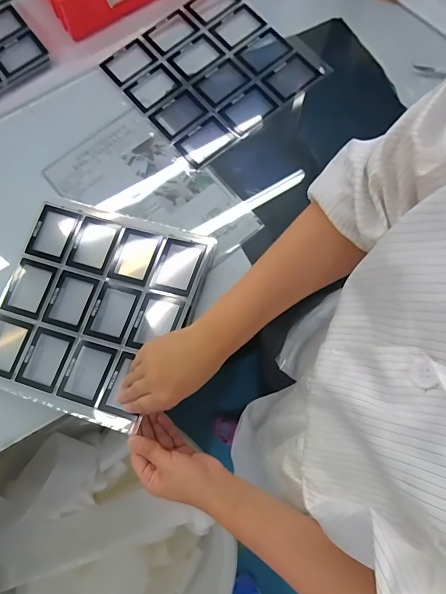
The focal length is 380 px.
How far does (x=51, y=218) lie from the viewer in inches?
23.37

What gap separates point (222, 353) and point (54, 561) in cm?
65.8

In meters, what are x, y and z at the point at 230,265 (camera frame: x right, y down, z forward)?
(0.008, -0.042, 0.602)

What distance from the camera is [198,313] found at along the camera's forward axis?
0.56m

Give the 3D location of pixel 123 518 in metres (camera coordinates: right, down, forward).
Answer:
(-0.224, 0.506, 0.775)

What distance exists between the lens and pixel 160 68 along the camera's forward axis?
72.1 centimetres

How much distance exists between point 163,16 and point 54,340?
610mm

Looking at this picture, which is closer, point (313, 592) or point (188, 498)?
point (313, 592)

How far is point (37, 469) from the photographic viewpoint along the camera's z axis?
0.76m

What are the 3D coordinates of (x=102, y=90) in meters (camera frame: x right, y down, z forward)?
(-0.213, -0.346, 0.706)

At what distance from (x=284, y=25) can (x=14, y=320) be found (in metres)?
0.68

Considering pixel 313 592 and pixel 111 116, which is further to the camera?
pixel 111 116

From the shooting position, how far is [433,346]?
229 mm

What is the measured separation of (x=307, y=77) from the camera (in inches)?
28.81

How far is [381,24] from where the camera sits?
0.77m

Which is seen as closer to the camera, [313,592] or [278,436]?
[313,592]

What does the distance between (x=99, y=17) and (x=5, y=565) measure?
1036 mm

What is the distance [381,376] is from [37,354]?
448 millimetres

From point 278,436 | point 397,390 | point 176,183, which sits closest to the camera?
point 397,390

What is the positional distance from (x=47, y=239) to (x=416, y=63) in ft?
2.19

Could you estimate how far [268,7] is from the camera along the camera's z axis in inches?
30.53

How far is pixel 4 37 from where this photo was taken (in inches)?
28.09

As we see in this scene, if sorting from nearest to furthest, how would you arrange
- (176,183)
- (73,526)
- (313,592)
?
(313,592)
(176,183)
(73,526)
